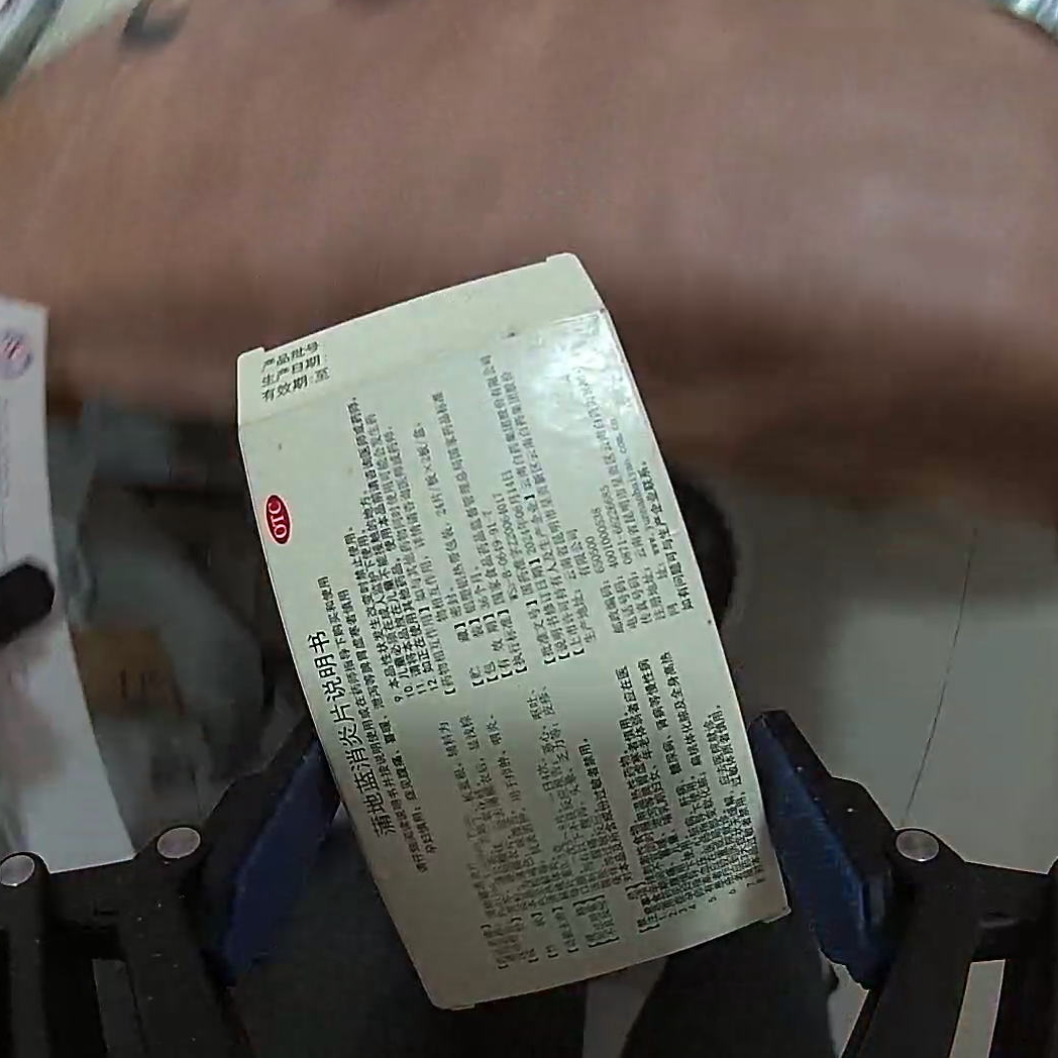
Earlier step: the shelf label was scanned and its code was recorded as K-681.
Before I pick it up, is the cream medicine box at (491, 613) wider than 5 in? No
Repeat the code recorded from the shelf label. K-681
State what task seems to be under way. The gripper seems to be picking up or moving a medicine box.
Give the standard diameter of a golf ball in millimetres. About 43 mm
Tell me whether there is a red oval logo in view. Yes, there is.
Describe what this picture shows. A pale box covered in small Chinese print is held between the blue-padded jaws of a black gripper, with a blurry brown surface behind it.
